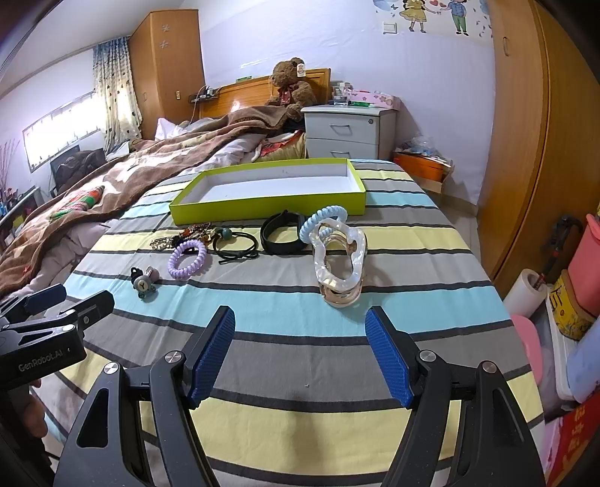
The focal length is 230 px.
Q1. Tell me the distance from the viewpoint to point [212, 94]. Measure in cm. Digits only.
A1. 169.9

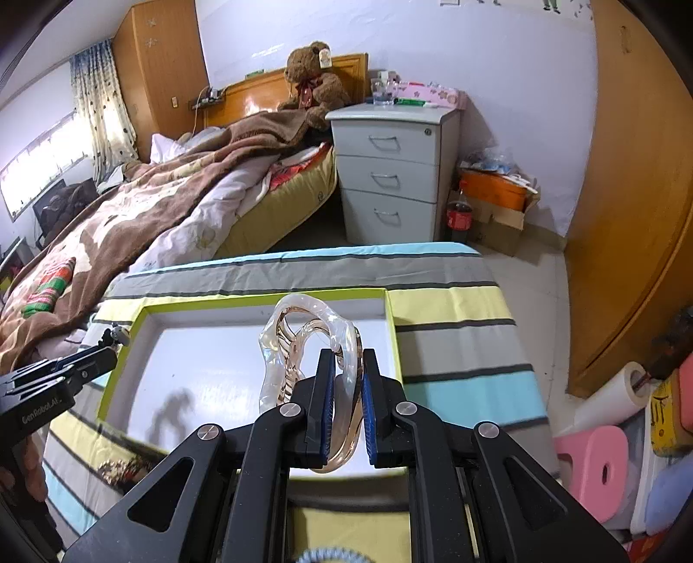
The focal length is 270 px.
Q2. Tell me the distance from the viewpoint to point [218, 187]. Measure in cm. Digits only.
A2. 66.4

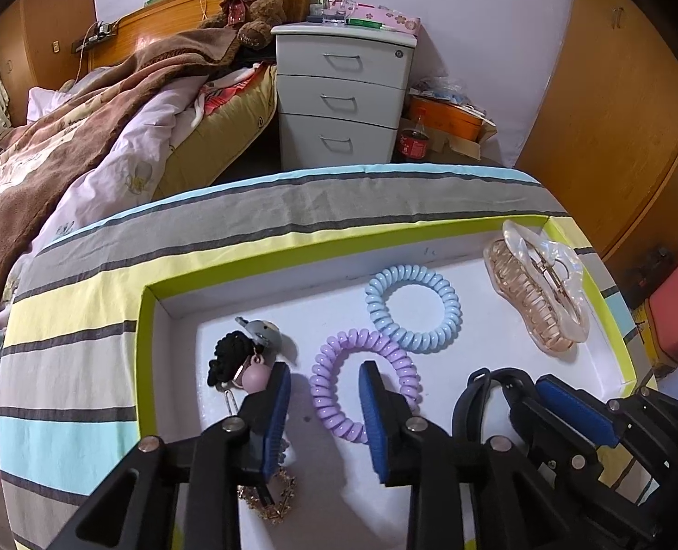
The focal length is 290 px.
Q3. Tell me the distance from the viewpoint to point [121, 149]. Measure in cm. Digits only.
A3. 33.8

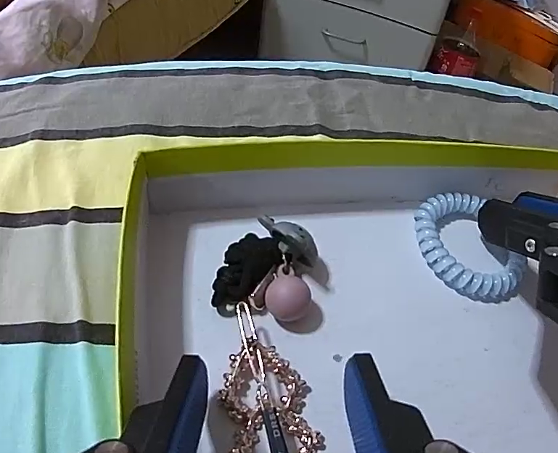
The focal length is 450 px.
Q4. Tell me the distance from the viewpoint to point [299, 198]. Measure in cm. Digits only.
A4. 18.1

